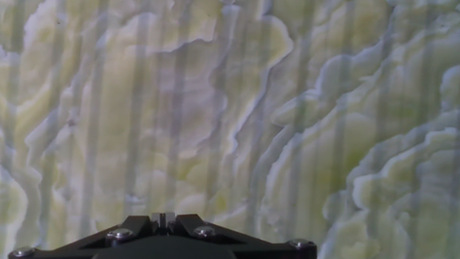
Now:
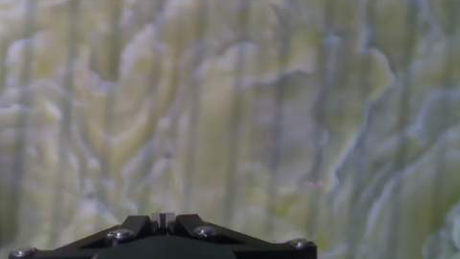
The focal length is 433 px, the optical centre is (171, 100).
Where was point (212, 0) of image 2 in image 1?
out of view
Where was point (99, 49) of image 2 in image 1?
[3, 21]
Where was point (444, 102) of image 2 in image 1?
[342, 67]
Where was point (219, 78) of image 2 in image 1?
[122, 47]
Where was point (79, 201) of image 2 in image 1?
out of view
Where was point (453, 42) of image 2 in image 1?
[351, 9]
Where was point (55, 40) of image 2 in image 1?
out of view
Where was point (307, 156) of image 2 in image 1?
[208, 122]
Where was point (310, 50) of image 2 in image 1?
[209, 19]
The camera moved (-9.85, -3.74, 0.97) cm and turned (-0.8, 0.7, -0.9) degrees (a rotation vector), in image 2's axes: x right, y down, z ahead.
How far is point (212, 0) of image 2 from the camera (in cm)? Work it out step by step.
Match in image 1: out of view, so can't triangulate
Estimated depth ≈ 41.1 cm
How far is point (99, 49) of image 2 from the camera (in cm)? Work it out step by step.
Match in image 1: (3, 21)
Lens distortion: small
Corrected for the turn = (3, 21) rotated by (0.8, -0.7, 0.9) degrees = (-2, 12)
Parallax in x = -2 − 99 = -101 px
Pixels from centre = -2 − 171 = -173 px
Depth = (focal length × move right − pixels from centre × move ahead) ÷ parallax = (433 × (-9.85) − (-173) × 0.97) ÷ (-101) = (-4265.05 − (-167.81)) ÷ (-101) = -4097.24 ÷ (-101) = 40.6 cm
